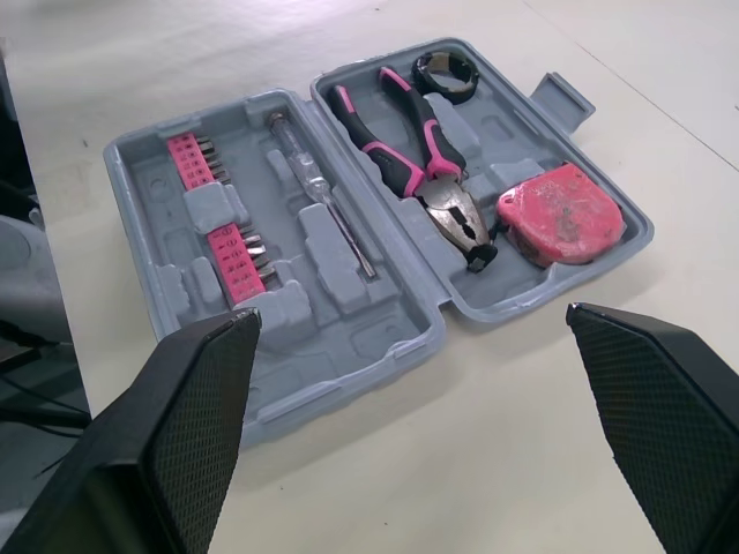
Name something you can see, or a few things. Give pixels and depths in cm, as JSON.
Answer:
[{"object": "black tape roll", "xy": [447, 72], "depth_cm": 32.2}, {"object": "slim screwdriver", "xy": [331, 210], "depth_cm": 25.0}]

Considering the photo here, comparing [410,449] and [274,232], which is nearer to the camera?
[410,449]

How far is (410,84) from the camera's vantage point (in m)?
0.313

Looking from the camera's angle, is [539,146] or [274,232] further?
[539,146]

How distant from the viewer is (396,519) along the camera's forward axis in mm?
186

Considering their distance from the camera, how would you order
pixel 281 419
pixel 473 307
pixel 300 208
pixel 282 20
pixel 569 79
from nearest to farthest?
pixel 281 419, pixel 473 307, pixel 300 208, pixel 569 79, pixel 282 20

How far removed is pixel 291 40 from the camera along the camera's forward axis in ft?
1.165

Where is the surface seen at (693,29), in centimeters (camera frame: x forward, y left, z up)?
(38.0, -27.1, 20.9)

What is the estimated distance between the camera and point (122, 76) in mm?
329

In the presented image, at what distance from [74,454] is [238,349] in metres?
0.035

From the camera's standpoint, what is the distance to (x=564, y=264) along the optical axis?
0.756ft

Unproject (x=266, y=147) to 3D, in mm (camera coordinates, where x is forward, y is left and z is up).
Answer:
(280, 64, 80)

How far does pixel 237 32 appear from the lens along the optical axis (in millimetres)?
359

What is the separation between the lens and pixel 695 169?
295 mm

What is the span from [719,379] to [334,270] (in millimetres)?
178

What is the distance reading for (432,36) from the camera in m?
0.364

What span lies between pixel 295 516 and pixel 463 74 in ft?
0.949

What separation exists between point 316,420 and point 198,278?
0.296 feet
